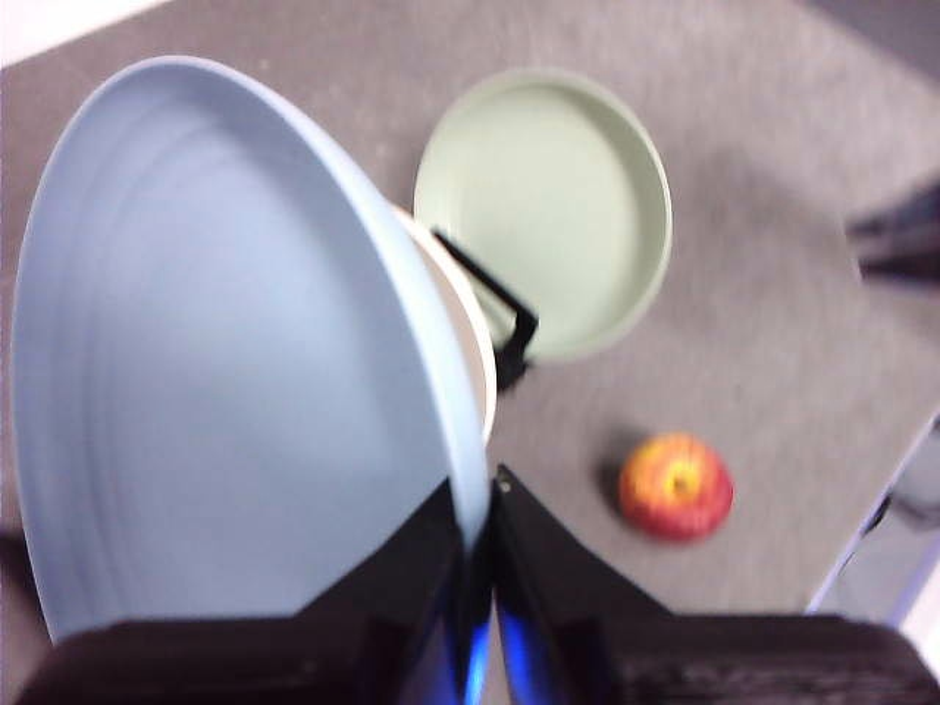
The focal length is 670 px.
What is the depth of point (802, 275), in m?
0.614
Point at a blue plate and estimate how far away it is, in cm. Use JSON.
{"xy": [243, 397], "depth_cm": 17.7}
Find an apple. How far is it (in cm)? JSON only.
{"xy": [677, 491], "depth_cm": 43.4}
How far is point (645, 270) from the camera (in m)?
0.450
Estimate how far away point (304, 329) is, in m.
0.161
